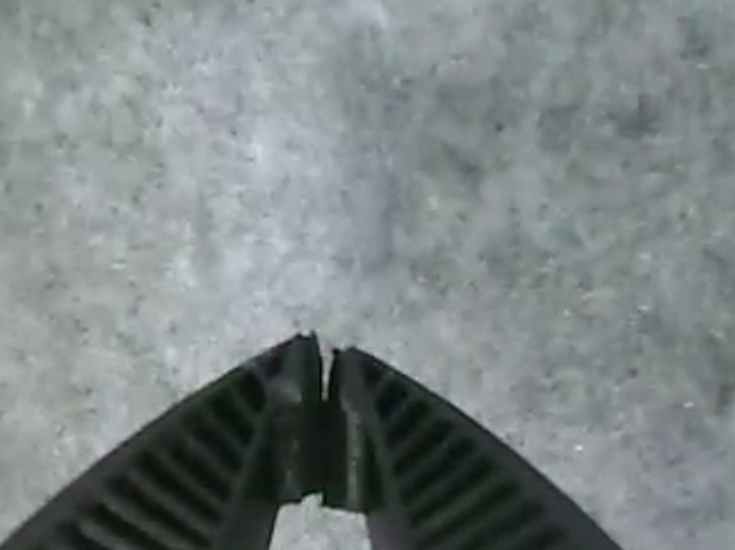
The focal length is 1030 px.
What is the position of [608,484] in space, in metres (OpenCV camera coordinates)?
(0.032, 0.028, 0.137)

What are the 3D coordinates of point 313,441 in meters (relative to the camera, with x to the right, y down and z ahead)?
(-0.006, 0.019, 0.122)

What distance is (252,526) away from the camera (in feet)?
0.36

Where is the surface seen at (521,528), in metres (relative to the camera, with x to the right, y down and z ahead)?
(0.015, 0.024, 0.098)

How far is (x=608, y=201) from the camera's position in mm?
132

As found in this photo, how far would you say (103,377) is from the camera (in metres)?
0.14

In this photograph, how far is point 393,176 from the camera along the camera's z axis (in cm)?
13.5

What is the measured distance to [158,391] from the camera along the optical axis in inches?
5.66

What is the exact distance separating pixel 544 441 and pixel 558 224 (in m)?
0.03

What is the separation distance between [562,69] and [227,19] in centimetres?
4.4

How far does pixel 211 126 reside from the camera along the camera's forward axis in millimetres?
137

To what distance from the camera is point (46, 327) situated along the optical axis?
0.474ft

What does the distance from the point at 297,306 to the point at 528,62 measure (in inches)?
1.75

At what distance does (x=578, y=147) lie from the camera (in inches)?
5.16

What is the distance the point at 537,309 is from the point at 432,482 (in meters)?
0.04

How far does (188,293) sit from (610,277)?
57 millimetres

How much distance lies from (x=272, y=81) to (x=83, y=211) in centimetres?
3.2

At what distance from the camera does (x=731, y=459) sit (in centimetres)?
13.3
